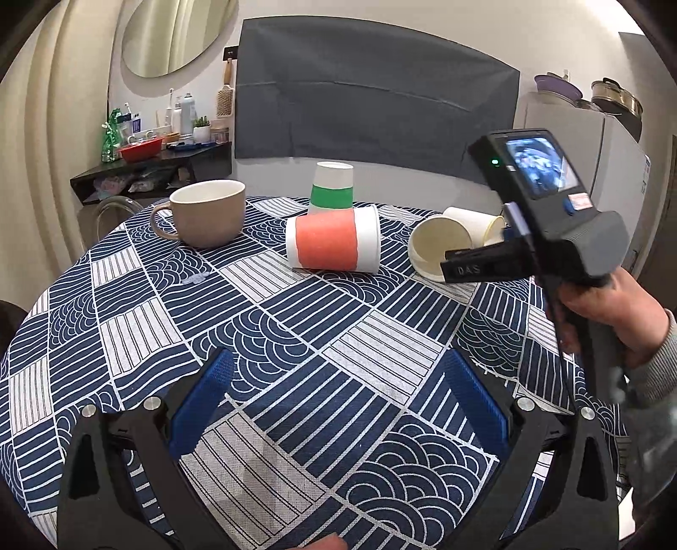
Question: Is it pixel 253,61 or pixel 412,446 that's farther from the camera?
A) pixel 253,61 B) pixel 412,446
Answer: A

Question: pixel 552,338 vs pixel 145,245, which is further away
A) pixel 145,245 B) pixel 552,338
Answer: A

Question: What distance separates pixel 359,303 from the camera?
A) 36.6cm B) 24.1cm C) 55.6cm
Answer: B

Question: closer one? pixel 412,117 / pixel 205,254
A) pixel 412,117 B) pixel 205,254
Answer: B

